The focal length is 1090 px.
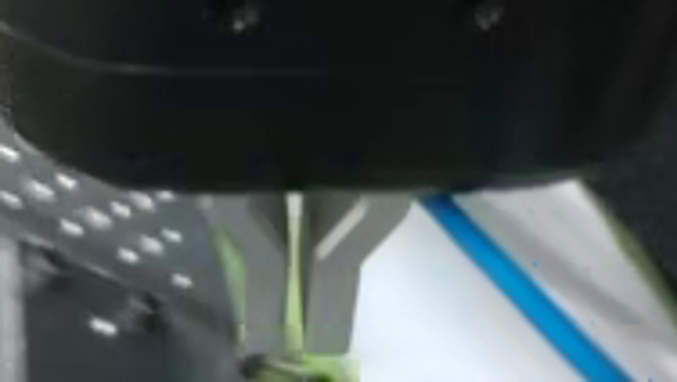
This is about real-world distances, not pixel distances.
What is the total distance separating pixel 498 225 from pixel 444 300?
0.483 feet

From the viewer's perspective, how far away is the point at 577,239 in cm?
72.0

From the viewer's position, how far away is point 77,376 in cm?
25.5

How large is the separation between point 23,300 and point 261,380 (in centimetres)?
8.7

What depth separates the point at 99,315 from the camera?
0.909 feet

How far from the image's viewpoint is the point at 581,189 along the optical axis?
0.831 m

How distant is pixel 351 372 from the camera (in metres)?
0.363

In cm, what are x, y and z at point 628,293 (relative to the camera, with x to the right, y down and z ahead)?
(18.2, 6.6, 71.7)

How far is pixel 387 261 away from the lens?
0.455 m

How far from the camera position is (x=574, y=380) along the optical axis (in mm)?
523

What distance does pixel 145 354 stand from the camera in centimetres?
28.1

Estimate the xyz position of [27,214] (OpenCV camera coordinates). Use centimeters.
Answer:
(-8.5, 0.6, 29.2)

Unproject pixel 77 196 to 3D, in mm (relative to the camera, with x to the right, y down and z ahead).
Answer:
(-77, 1, 317)

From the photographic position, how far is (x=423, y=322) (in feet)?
1.442
